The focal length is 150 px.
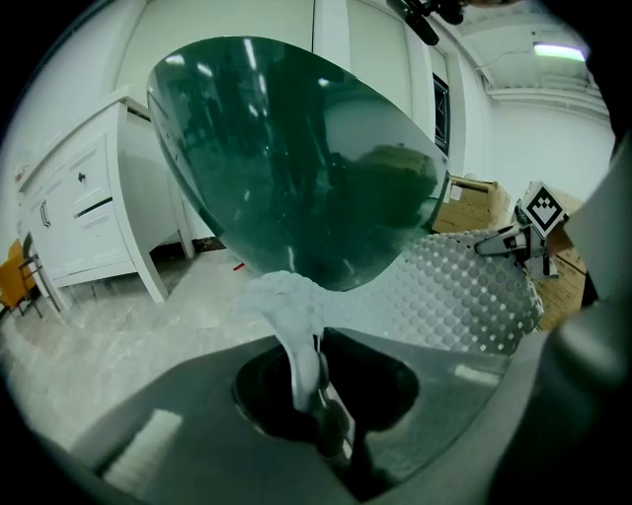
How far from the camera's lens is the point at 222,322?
0.39 metres

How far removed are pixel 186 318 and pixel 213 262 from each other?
0.39 metres

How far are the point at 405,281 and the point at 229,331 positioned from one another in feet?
1.56

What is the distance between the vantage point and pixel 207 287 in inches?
20.90

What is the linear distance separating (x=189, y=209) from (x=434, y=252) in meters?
1.12

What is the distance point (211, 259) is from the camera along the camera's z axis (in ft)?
2.42

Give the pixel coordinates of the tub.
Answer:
(297,158)

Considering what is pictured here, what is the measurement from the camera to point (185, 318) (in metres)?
0.38

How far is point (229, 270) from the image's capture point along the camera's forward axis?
2.131 feet

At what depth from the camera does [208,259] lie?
739 millimetres

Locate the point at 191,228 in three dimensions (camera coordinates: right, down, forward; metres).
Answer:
(-0.764, -0.157, 0.734)

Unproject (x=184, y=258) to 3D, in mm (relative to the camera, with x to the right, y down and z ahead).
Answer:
(-833, 29, 746)

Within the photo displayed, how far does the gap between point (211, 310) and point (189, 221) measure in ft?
2.06

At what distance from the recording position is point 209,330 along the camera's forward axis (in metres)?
0.35

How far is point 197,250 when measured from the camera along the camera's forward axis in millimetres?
796
